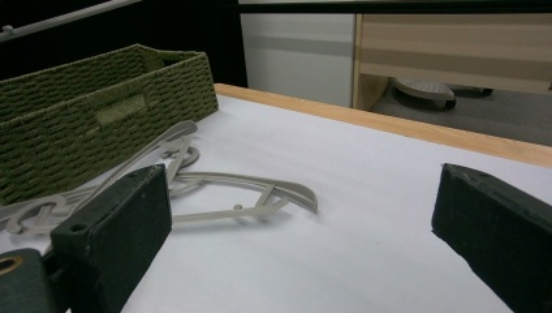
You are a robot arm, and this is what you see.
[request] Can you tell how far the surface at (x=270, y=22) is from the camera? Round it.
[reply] 161 cm
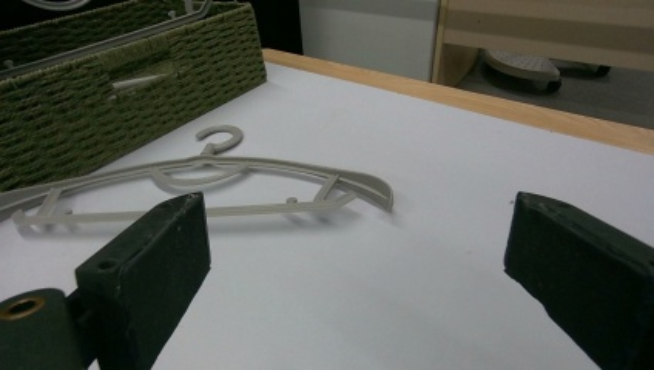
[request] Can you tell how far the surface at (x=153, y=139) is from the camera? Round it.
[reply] 45 cm
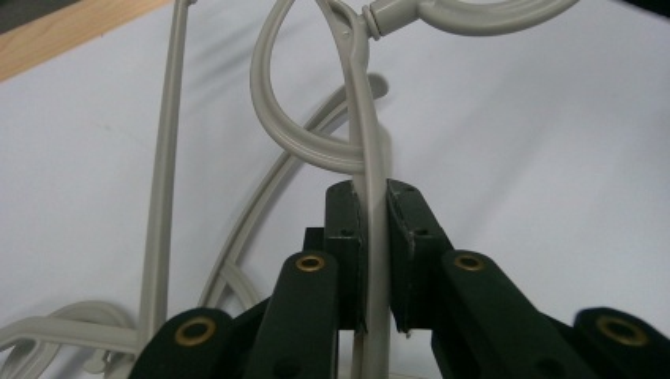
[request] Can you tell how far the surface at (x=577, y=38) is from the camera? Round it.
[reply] 32 cm
